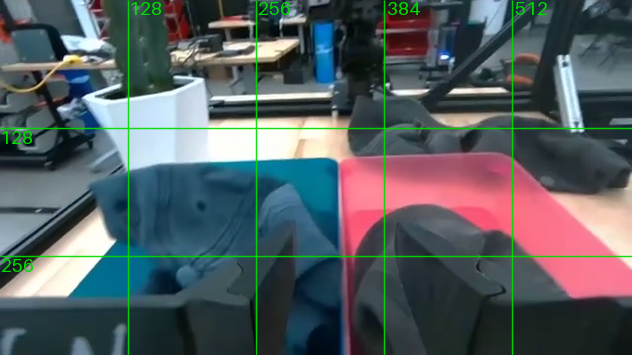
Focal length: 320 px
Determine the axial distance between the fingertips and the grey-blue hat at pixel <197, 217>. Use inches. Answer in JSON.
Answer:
{"answer_in": 5.2}
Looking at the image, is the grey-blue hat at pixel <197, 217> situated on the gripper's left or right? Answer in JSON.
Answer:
{"answer": "left"}
